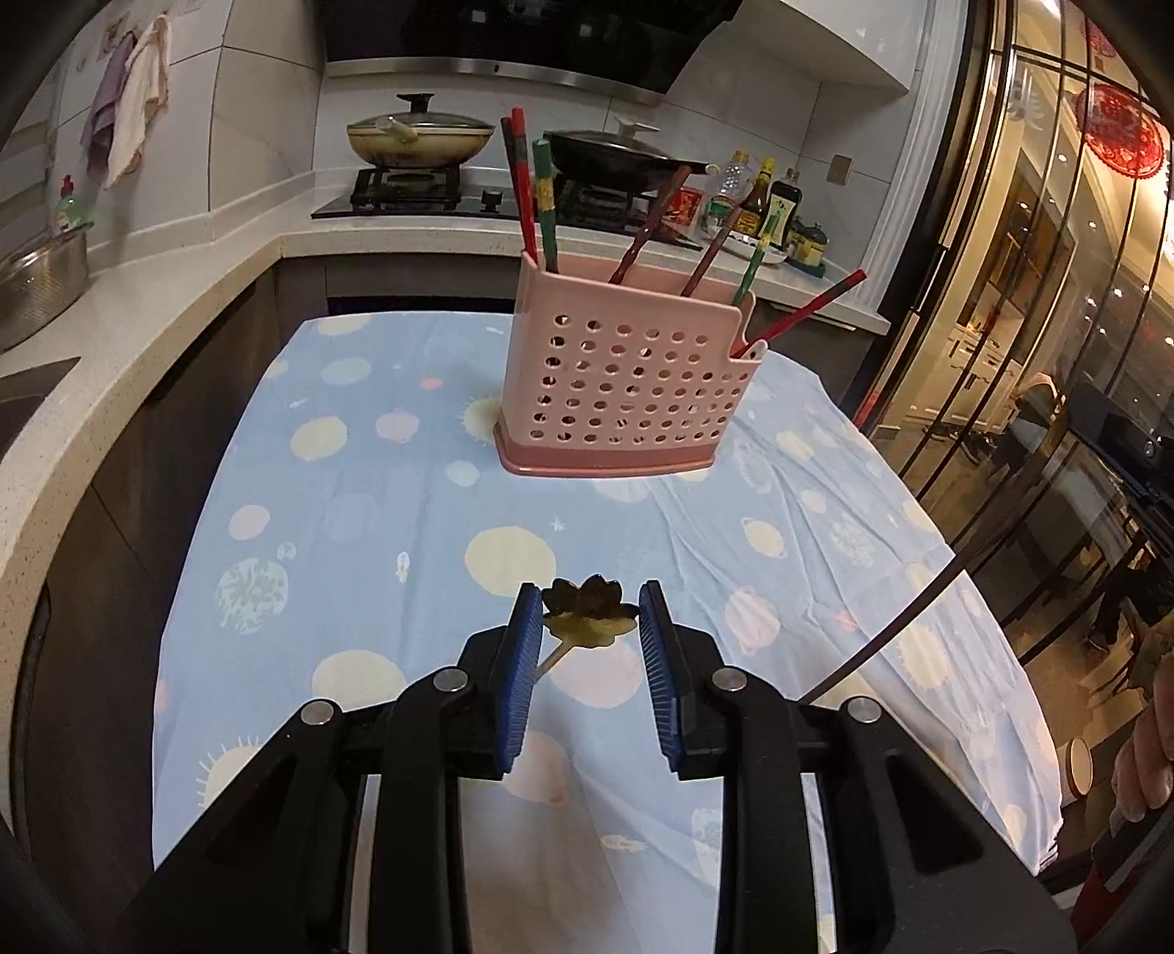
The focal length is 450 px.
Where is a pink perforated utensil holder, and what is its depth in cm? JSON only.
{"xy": [625, 379], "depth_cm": 28.4}
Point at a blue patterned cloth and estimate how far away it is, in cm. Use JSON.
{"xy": [365, 531], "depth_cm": 24.8}
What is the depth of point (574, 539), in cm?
28.3
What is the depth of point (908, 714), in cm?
22.3
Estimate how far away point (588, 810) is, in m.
0.16
